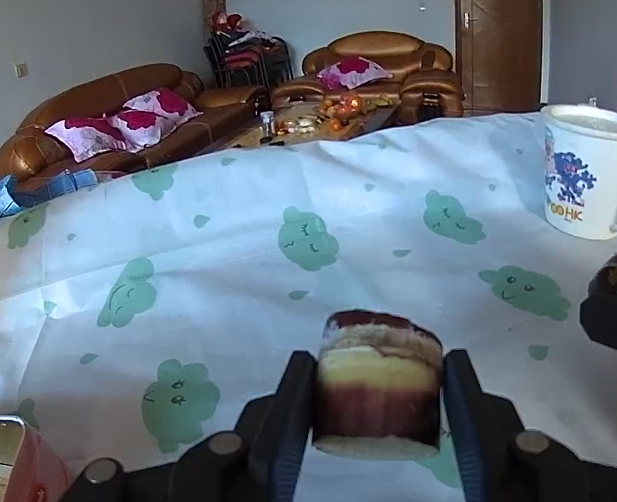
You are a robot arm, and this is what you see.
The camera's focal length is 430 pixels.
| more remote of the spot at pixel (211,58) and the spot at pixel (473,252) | spot at pixel (211,58) |
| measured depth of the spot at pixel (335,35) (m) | 3.87 |
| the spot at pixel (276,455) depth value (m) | 0.08 |
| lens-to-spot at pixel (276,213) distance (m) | 0.35 |
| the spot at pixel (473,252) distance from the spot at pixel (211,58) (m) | 4.23 |
